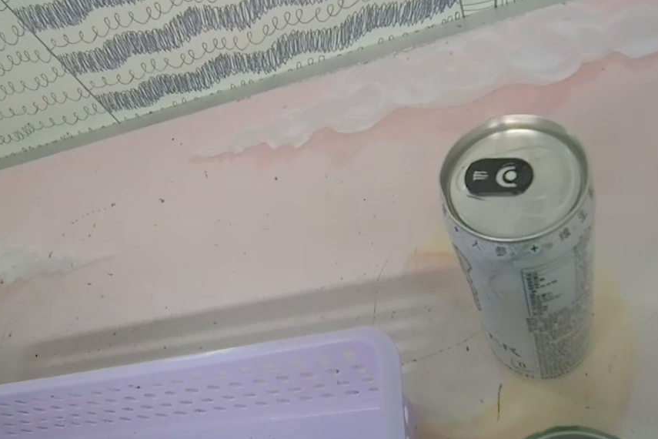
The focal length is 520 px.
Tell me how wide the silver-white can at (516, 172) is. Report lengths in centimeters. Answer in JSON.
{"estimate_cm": 4.8}
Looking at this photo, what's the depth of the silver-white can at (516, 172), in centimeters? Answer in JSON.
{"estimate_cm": 19.4}
